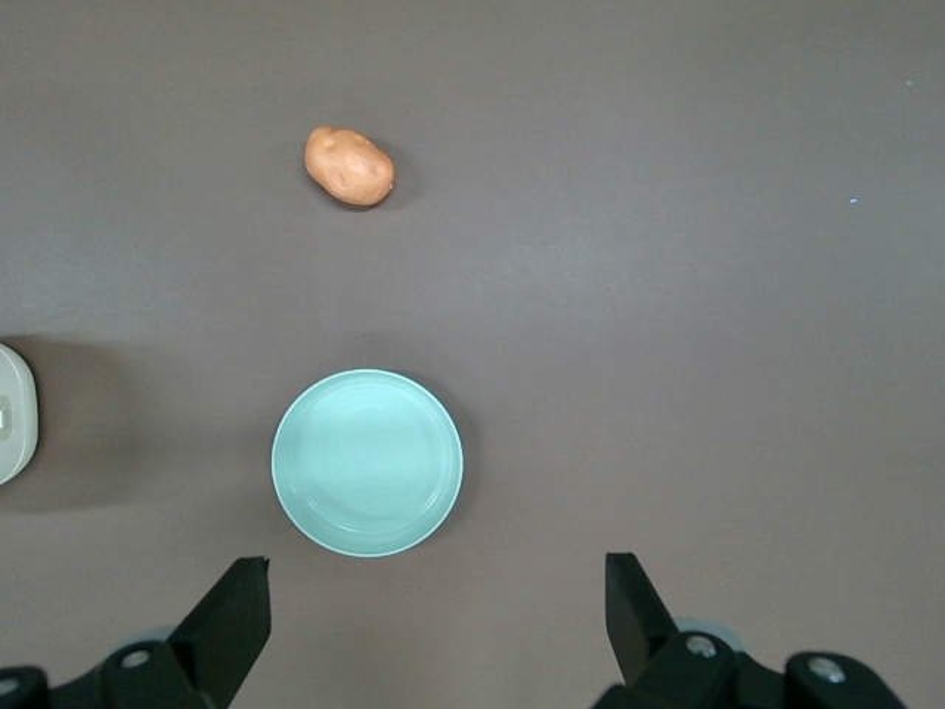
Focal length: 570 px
Could a parallel gripper set to 100 mm close around the pale green plate? Answer yes or no.
Answer:
no
